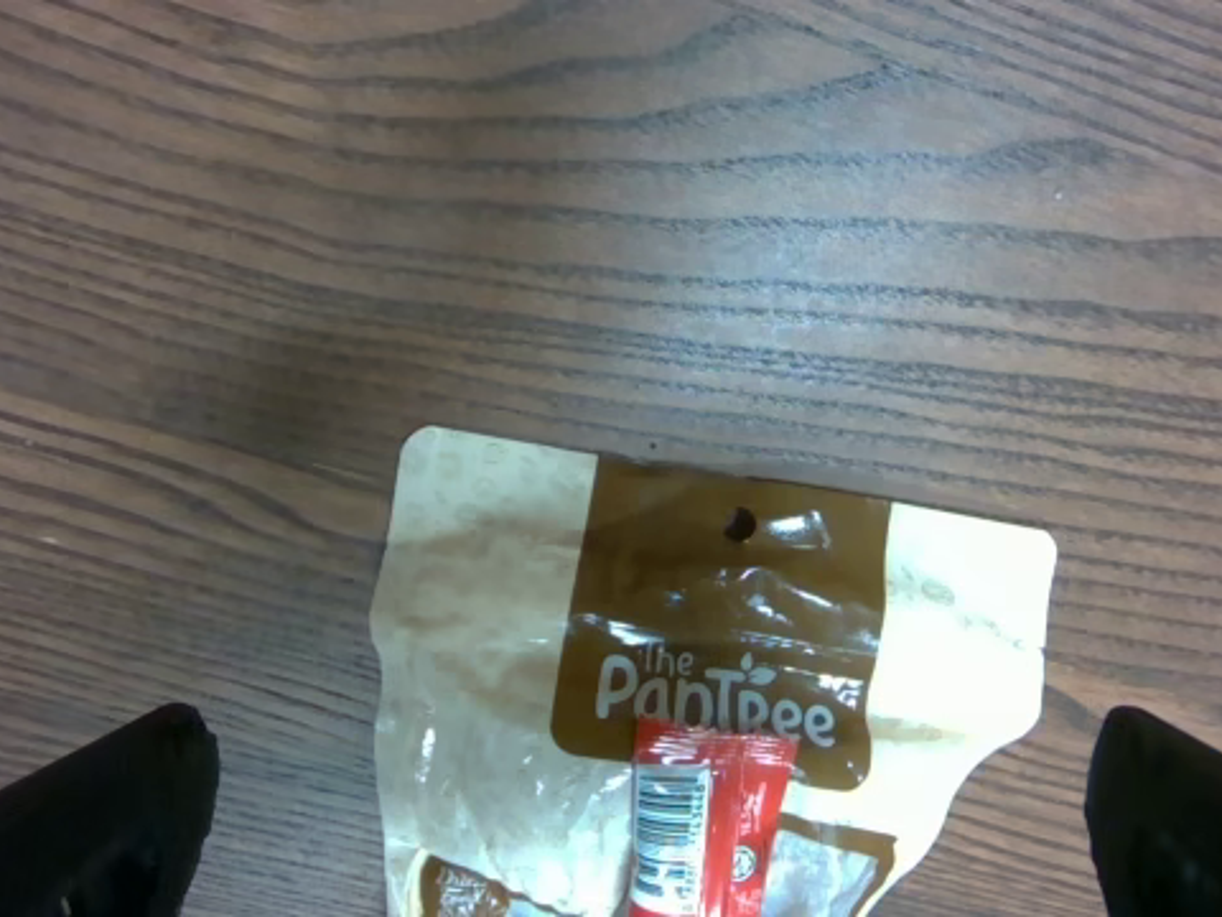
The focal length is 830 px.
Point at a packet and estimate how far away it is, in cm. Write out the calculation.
Pixel: (614, 589)
Opposite edges: (382, 666), (978, 760)
Apparent span = sqrt((978 - 382)^2 + (760 - 666)^2) = 603 px
Real span: about 14.0 cm
Distance from the camera = focal length * real span / apparent span = 830 * 14.0 / 603 = 19.3 cm
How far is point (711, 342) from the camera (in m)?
0.187
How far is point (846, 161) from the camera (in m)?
0.181
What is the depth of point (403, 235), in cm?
17.9
